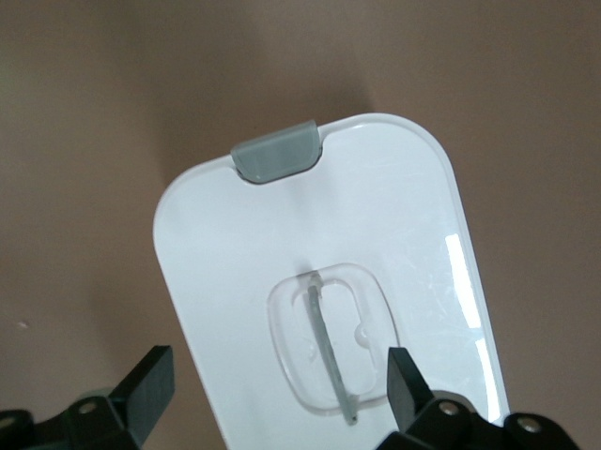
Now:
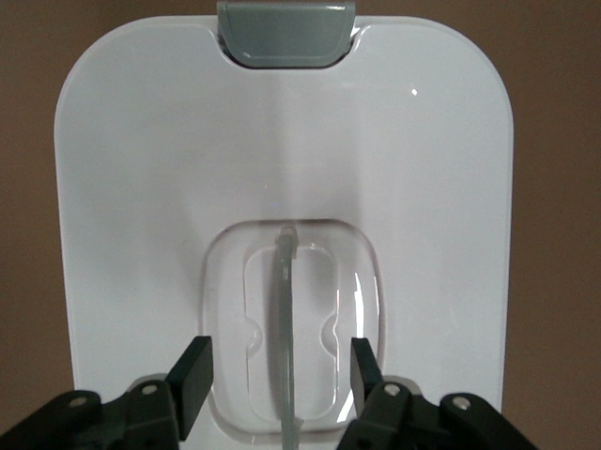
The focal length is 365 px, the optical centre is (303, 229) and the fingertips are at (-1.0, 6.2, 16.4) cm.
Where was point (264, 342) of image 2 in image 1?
[318, 351]
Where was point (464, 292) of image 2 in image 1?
[445, 289]
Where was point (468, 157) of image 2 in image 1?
[421, 199]
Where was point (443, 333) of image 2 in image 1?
[438, 319]
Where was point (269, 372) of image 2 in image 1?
[326, 369]
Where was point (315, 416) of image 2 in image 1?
[365, 391]
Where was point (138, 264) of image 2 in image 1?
[227, 320]
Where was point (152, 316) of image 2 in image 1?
[245, 350]
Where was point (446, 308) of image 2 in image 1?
[435, 302]
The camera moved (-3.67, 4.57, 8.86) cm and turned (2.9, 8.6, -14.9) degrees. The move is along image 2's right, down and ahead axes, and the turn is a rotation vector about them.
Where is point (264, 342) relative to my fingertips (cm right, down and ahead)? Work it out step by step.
Match in image 1: (318, 351)
Lens distortion: small
Corrected for the turn = (318, 351) rotated by (-2.9, -8.6, 14.9) degrees = (228, 366)
Parallax in x = 228 - 264 = -36 px
Pixels from centre = 228 - 303 = -75 px
Depth = (focal length · move right - pixels from centre · move ahead) / parallax = (365 · (-3.67) - (-75) · 8.86) / (-36) = (-1339.55 - (-664.5)) / (-36) = -675.05 / (-36) = 18.8 cm
Right of the camera = (x - centre x) · depth / focal length = (264 - 303) · 18.8 / 365 = -2.0 cm
Down from the camera = (y - centre y) · depth / focal length = (342 - 229) · 18.8 / 365 = 5.8 cm
Offset = (right, down, depth) - fingertips = (-2.0, 5.8, 18.8) - (-1.0, 6.2, 16.4) = (-1.0, -0.4, 2.4) cm
Between the fingers? no
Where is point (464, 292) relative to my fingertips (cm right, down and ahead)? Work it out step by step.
Match in image 1: (445, 289)
Lens distortion: small
Corrected for the turn = (445, 289) rotated by (-2.9, -8.6, 14.9) degrees = (365, 332)
Parallax in x = 365 - 464 = -99 px
Pixels from centre = 365 - 303 = 62 px
Depth = (focal length · move right - pixels from centre · move ahead) / parallax = (365 · (-3.67) - 62 · 8.86) / (-99) = (-1339.55 - 549.32) / (-99) = -1888.87 / (-99) = 19.1 cm
Right of the camera = (x - centre x) · depth / focal length = (464 - 303) · 19.1 / 365 = 8.4 cm
Down from the camera = (y - centre y) · depth / focal length = (292 - 229) · 19.1 / 365 = 3.3 cm
Offset = (right, down, depth) - fingertips = (8.4, 3.3, 19.1) - (-1.0, 6.2, 16.4) = (9.4, -2.9, 2.7) cm
Between the fingers? no
